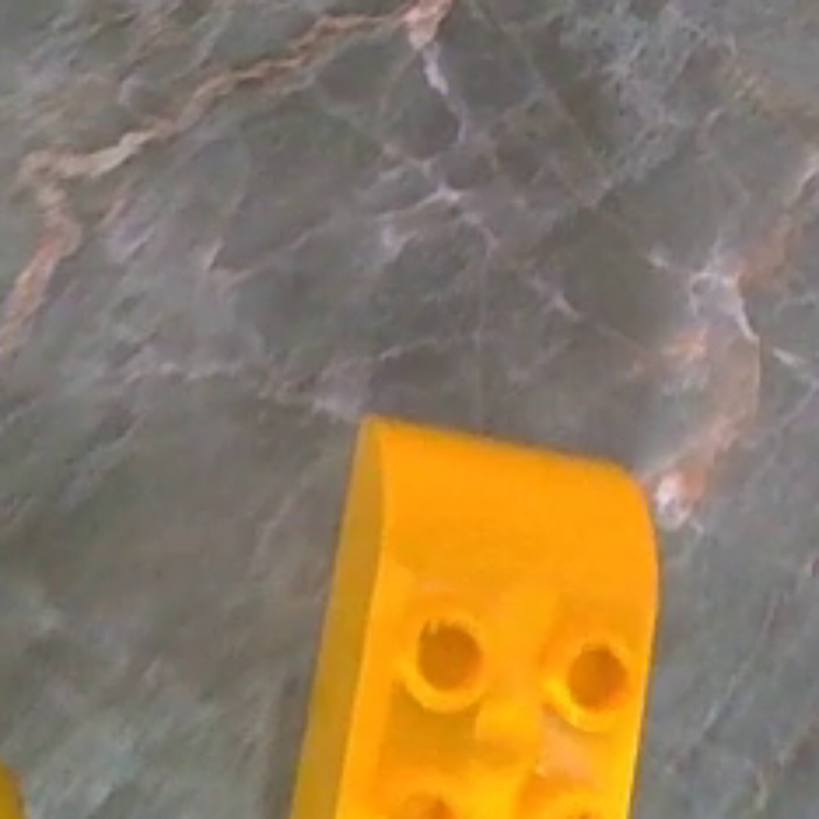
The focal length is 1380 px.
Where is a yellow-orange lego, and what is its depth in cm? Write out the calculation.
Pixel: (467, 736)
Opposite edges: (309, 710), (633, 767)
Size in the image = √((633 - 309)² + (767 - 710)²) = 329 px
Physical size ≈ 3.4 cm
Depth = focal length · physical size / size in the image = 1380 · 3.4 / 329 = 14.3 cm
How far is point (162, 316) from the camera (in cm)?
15.2
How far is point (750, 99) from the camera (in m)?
0.181
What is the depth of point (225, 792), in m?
0.148
